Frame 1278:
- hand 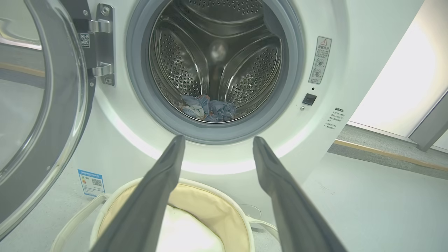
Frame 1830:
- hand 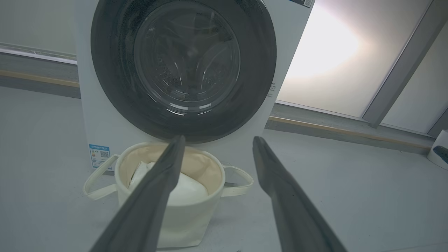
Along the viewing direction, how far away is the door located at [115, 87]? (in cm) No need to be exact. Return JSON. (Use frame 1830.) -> {"value_cm": 47}
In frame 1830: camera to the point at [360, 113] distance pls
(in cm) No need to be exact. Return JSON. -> {"value_cm": 184}
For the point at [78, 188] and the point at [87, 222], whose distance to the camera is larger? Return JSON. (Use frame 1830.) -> {"value": "point at [78, 188]"}
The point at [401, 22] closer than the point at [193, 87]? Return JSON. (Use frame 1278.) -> {"value": true}
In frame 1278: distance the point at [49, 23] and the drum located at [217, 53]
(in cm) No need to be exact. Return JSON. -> {"value_cm": 51}
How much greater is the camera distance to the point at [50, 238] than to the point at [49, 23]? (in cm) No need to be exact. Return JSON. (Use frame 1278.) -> {"value_cm": 24}
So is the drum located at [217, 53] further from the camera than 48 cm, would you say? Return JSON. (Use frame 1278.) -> {"value": true}
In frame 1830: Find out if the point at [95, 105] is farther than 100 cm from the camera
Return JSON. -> {"value": false}
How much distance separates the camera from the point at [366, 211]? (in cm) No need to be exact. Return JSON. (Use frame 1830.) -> {"value_cm": 82}
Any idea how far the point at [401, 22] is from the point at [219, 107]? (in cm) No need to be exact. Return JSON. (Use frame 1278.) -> {"value_cm": 45}
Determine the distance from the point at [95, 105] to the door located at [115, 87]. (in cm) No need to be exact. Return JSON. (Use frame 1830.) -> {"value_cm": 12}
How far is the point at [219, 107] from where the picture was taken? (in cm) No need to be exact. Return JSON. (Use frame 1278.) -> {"value_cm": 57}
